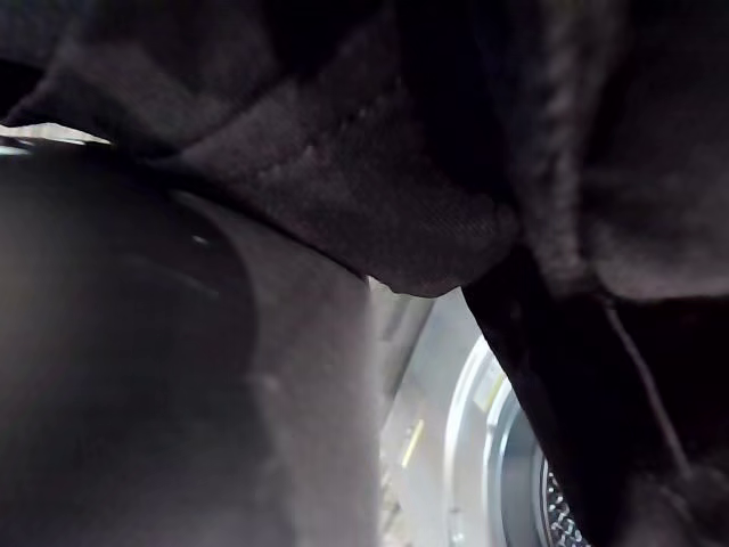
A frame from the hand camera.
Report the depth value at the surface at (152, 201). 7.5 centimeters.
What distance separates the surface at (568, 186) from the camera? 6.1 centimeters.
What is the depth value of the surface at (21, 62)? 7.0 centimeters.
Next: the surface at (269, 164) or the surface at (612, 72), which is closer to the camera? The surface at (612, 72).
